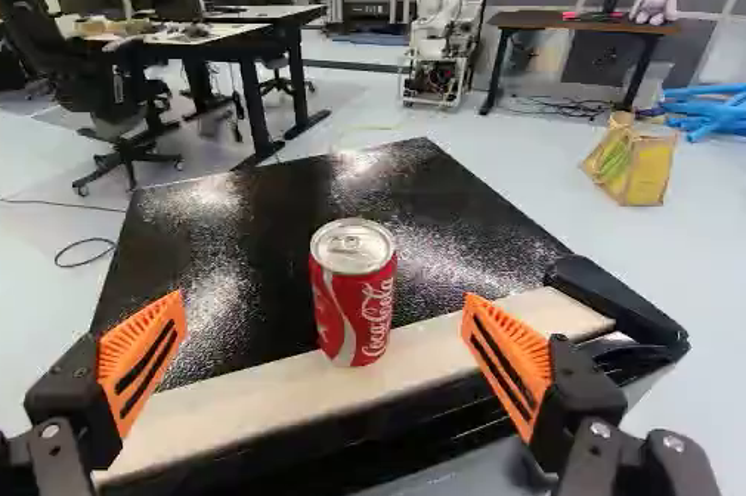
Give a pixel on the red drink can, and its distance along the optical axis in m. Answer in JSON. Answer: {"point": [355, 301], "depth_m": 0.226}
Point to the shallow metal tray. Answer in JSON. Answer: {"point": null}
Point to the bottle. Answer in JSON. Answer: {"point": null}
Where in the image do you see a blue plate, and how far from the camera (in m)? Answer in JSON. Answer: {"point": null, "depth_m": null}
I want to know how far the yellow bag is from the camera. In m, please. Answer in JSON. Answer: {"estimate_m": 1.647}
